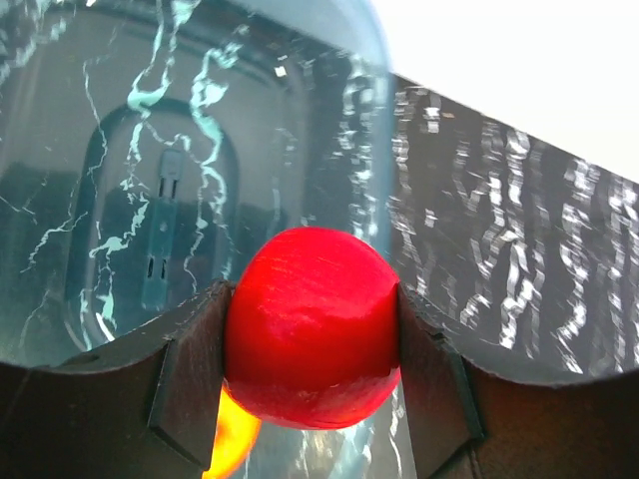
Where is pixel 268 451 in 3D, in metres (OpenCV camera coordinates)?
(-0.038, 0.151, 0.279)

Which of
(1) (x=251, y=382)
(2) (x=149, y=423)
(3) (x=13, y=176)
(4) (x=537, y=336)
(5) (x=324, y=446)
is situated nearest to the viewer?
(2) (x=149, y=423)

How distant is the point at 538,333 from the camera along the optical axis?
435mm

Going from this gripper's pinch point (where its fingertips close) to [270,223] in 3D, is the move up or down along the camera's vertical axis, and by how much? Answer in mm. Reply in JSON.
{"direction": "up", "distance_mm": 34}

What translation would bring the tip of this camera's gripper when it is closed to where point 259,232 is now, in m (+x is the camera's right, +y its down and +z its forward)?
(-0.044, -0.028, 0.140)

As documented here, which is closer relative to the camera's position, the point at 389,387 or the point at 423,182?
the point at 389,387

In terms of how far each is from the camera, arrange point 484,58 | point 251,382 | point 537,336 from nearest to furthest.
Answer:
1. point 251,382
2. point 484,58
3. point 537,336

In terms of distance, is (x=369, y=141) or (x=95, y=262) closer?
(x=95, y=262)

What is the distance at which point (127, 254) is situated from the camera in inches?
9.69

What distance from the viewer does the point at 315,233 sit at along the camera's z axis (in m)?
0.141

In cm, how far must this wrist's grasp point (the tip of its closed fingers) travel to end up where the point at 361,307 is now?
2.9

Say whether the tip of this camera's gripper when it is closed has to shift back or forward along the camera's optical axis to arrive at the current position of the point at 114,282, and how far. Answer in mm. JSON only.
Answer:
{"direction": "forward", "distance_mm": 92}

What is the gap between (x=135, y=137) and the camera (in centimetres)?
25.5

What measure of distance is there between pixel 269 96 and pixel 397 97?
0.434 ft

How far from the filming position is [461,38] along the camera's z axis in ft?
1.072

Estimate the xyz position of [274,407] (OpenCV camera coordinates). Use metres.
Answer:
(-0.015, 0.052, 0.123)

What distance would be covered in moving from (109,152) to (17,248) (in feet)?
0.253

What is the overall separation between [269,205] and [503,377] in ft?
0.807

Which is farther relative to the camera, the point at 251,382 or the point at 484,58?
the point at 484,58

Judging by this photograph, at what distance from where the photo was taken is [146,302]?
9.80 inches

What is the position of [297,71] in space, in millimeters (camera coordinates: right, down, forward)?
(-20, -141, 317)

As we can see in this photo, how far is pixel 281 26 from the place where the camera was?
12.33 inches

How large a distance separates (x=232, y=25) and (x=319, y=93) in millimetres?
84

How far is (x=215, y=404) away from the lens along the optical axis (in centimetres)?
11.9

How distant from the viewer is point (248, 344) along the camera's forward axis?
0.121 meters

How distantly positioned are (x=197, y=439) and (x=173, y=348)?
0.110ft

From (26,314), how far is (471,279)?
14.35 inches
